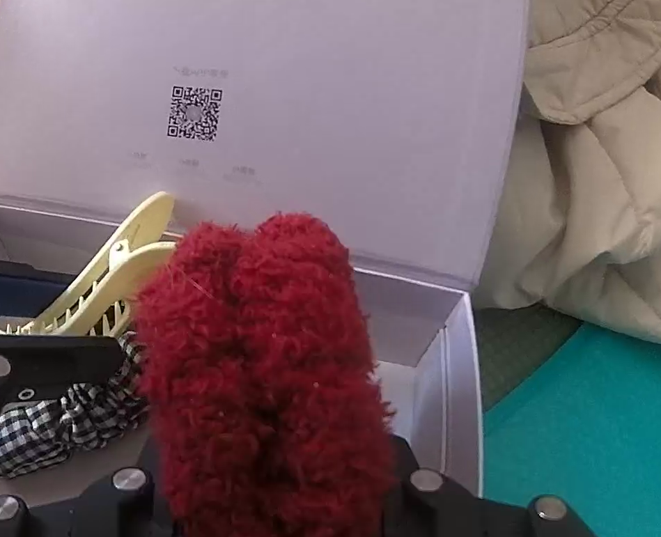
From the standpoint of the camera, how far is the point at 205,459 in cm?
6.3

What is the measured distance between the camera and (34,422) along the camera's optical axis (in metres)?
0.121

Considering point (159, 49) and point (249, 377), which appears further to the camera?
point (159, 49)

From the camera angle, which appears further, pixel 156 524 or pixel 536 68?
pixel 536 68

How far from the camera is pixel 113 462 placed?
140 mm

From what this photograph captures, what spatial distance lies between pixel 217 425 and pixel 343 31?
126 millimetres

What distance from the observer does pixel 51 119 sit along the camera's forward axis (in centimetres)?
13.9

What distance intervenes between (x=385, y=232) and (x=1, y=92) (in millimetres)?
175

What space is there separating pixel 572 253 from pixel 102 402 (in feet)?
0.669

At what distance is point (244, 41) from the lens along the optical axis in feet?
0.429

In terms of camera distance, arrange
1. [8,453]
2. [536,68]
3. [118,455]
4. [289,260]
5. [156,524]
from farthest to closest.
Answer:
[536,68] > [118,455] > [8,453] > [289,260] > [156,524]

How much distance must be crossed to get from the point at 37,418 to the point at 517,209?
210mm

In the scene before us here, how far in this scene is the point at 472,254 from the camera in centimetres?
15.1

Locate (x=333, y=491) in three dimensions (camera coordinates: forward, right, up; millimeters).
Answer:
(63, 1, -36)

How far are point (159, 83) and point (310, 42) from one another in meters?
0.056

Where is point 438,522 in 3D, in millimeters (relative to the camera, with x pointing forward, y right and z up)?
(66, 21, -45)

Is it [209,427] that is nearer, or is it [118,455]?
[209,427]

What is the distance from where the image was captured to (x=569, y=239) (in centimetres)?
17.4

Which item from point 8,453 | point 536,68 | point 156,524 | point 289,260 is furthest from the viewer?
point 536,68

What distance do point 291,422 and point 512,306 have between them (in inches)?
6.48

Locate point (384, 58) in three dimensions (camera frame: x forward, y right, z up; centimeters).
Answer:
(13.2, 2.0, 7.0)

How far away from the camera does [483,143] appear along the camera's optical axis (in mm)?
139

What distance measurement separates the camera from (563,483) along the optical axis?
0.163 m
